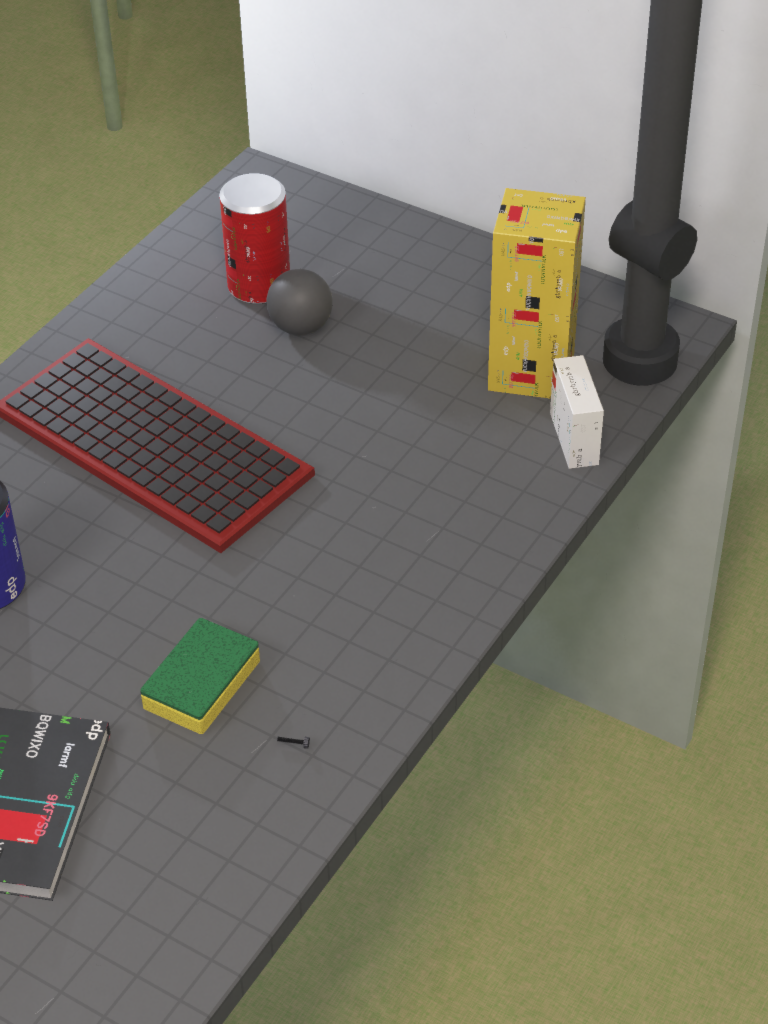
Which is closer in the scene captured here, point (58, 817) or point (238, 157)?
point (58, 817)

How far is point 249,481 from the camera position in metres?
1.797

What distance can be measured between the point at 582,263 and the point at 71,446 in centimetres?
59.4

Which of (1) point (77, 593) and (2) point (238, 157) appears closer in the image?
(1) point (77, 593)

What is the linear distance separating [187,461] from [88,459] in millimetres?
94

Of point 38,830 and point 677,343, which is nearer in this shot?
point 38,830

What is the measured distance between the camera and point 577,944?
229.8cm

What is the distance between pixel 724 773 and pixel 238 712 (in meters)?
1.025

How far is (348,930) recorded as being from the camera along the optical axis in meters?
2.315

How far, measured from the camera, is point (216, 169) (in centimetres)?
341.4

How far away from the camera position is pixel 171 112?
3542mm

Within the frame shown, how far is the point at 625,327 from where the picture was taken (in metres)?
1.887

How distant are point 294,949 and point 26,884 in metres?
0.859

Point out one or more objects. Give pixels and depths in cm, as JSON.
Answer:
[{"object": "keyboard", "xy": [155, 444], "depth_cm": 183.4}, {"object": "ball", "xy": [299, 302], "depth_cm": 192.2}]

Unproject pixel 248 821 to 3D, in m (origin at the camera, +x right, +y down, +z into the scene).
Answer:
(-0.108, 0.247, 1.548)

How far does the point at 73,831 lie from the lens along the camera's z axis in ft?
5.054

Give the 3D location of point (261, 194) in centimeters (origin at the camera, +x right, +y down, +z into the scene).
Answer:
(-12.2, -31.7, 193.5)

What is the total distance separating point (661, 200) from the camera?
176.5 centimetres
